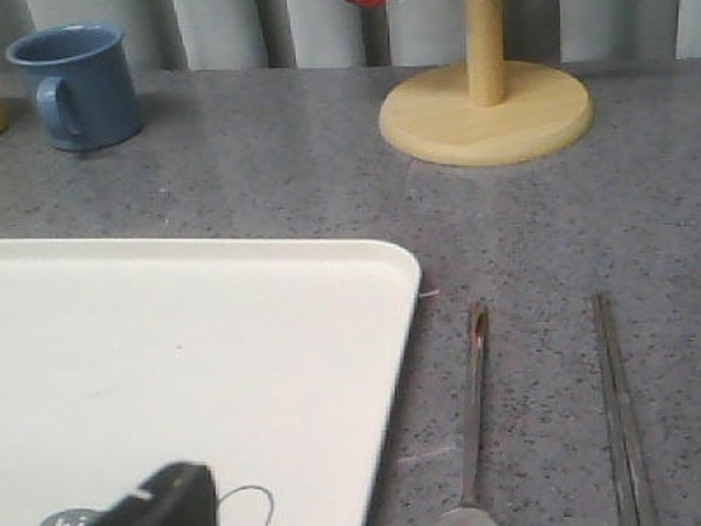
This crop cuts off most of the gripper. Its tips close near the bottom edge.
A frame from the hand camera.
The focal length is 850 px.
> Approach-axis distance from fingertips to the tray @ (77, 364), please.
Close to 26.6 cm.
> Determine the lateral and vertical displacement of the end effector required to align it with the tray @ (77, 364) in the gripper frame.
It's 18.5 cm to the left and 10.7 cm down.
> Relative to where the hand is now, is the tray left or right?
Left, I think.
